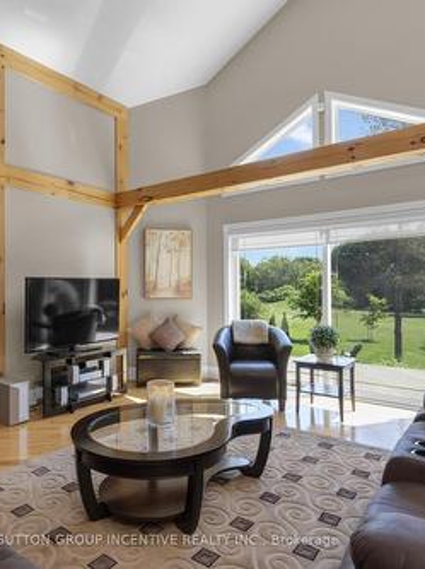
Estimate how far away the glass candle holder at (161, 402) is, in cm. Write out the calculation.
Opposite edges: (160, 378), (160, 426)
Real span ~ 29.5 cm
Span in the image = 426 - 378 = 48 px
Focal length ~ 400 px
Depth = focal length * real span / span in the image = 400 * 29.5 / 48 = 245.8 cm
